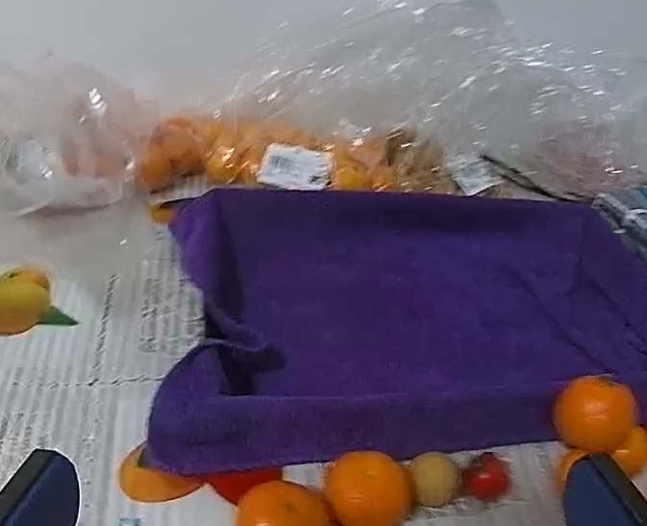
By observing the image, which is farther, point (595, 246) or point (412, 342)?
point (595, 246)

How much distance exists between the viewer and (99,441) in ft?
0.915

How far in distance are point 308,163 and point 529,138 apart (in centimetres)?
22.7

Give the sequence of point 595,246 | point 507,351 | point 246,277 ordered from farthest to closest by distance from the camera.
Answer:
point 595,246 → point 246,277 → point 507,351

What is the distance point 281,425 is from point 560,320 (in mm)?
223

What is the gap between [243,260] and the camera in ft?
1.333

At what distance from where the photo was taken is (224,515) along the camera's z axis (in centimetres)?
25.4

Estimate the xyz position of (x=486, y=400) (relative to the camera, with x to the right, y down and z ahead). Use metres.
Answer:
(0.083, 0.069, 0.286)

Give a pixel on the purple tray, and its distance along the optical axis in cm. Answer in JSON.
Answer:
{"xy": [426, 295], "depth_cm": 40.3}

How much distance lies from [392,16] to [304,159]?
0.172m

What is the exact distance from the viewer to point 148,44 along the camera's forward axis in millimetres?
516

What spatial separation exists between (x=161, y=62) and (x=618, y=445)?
0.493m

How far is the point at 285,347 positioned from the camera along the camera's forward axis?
13.63 inches

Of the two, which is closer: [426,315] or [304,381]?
[304,381]

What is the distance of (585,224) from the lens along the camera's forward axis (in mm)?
464

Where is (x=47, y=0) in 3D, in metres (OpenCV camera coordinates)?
(-0.258, -0.249, 0.473)

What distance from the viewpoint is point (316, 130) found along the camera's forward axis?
516 mm

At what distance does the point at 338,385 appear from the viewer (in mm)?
327
